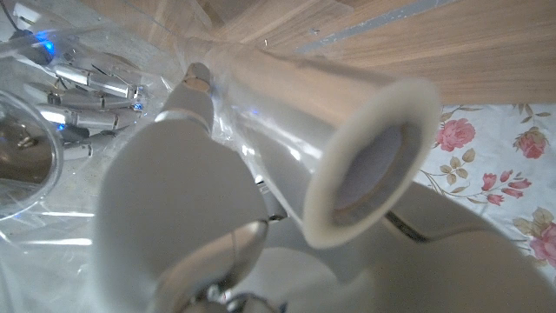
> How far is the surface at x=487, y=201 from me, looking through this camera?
35.4 cm, roughly.
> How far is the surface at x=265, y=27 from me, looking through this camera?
40.1 cm, roughly.
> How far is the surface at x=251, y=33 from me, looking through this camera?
43.8 cm, roughly.
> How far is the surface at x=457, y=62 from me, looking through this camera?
31.1 cm, roughly.
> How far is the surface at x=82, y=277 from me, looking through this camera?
72.7 cm, roughly.
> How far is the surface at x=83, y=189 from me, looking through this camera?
68.2 cm, roughly.
